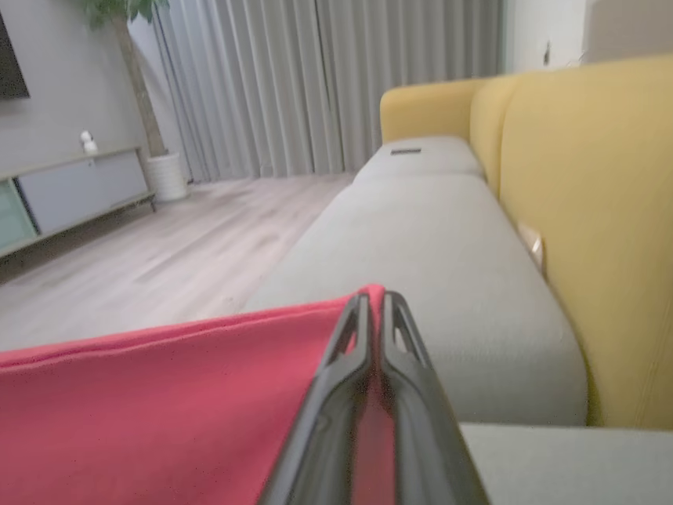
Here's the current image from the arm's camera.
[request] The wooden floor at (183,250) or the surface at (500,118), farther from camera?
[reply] The more distant is the wooden floor at (183,250).
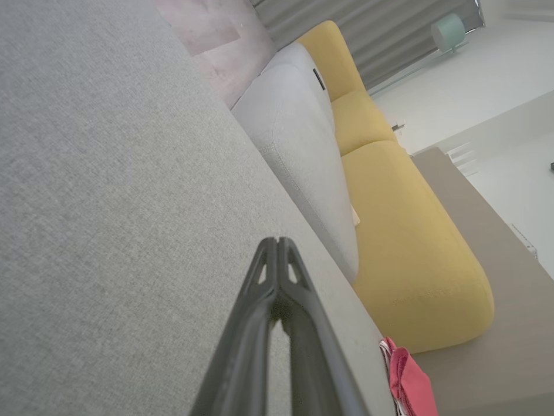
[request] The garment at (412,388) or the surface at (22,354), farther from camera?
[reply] The more distant is the garment at (412,388).
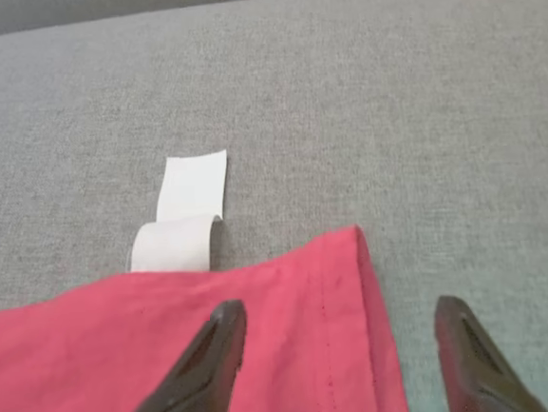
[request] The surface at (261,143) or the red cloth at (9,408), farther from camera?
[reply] The more distant is the surface at (261,143).
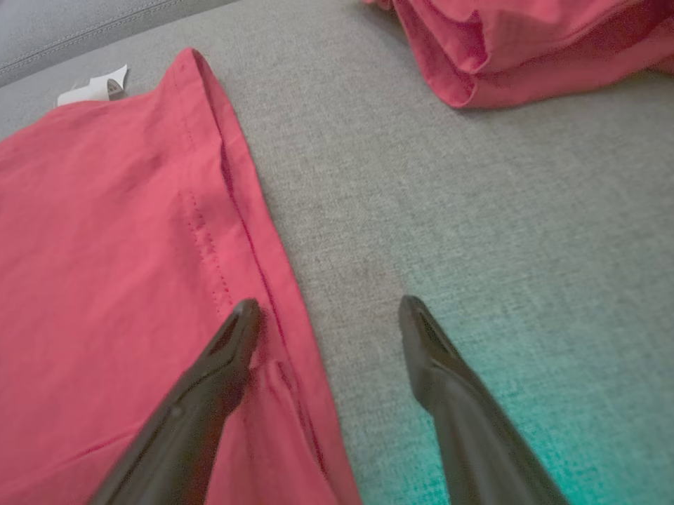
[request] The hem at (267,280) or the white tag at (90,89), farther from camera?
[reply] The more distant is the white tag.
